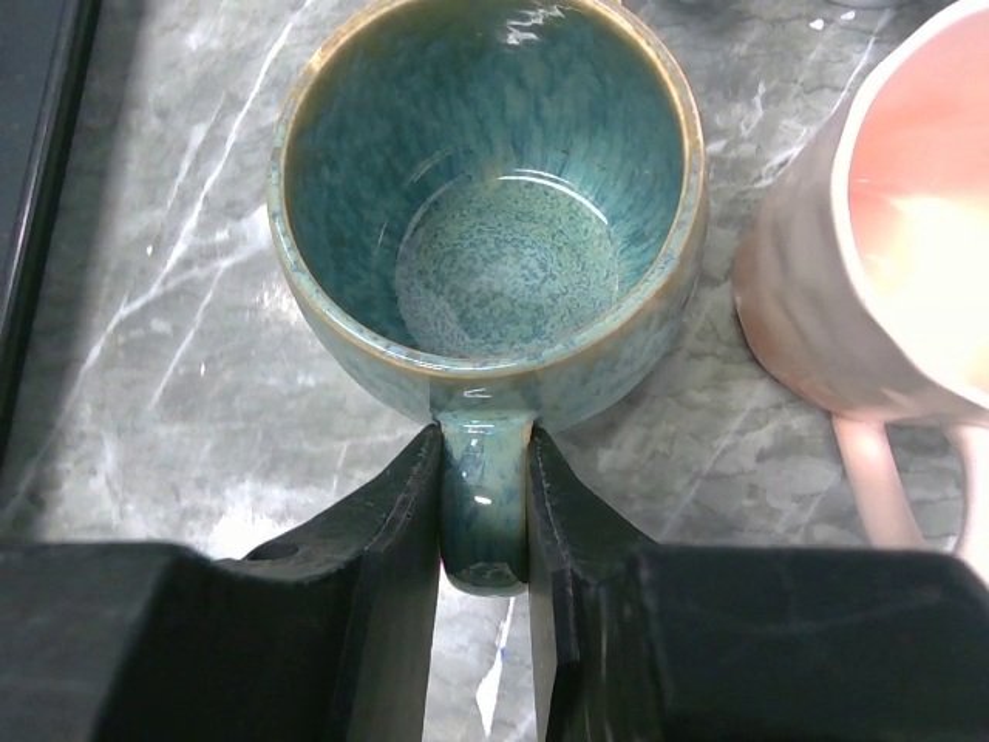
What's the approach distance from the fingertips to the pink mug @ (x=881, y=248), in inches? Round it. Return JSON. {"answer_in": 3}
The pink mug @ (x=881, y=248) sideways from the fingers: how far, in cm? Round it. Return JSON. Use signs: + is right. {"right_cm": 13}
